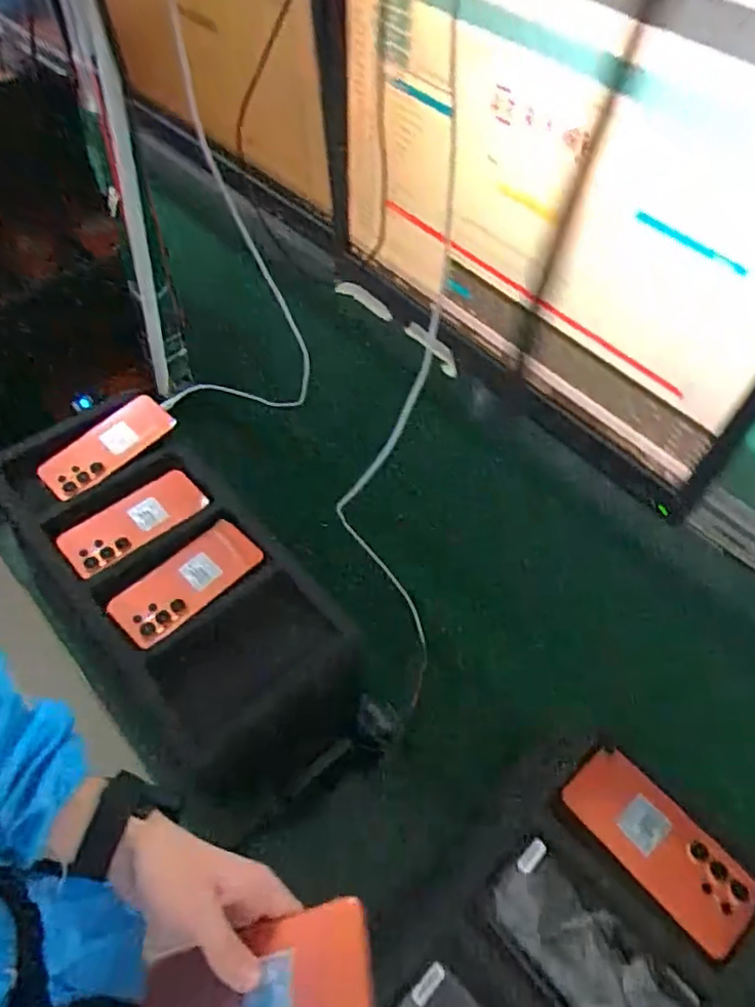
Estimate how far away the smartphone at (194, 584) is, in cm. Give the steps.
Edges: (122, 631), (247, 537)
Physical size parallel to the image plane: about 18.2 cm
Size in the image = sqrt((247 - 122)^2 + (631 - 537)^2) = 156 px
Focal length: about 660 px
Distance from the camera = focal length * physical size / size in the image = 660 * 18.2 / 156 = 77.0 cm
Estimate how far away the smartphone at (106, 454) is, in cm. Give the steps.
Edges: (48, 489), (163, 408)
Physical size parallel to the image plane: about 18.4 cm
Size in the image = sqrt((163 - 48)^2 + (489 - 408)^2) = 141 px
Distance from the camera = focal length * physical size / size in the image = 660 * 18.4 / 141 = 86.1 cm
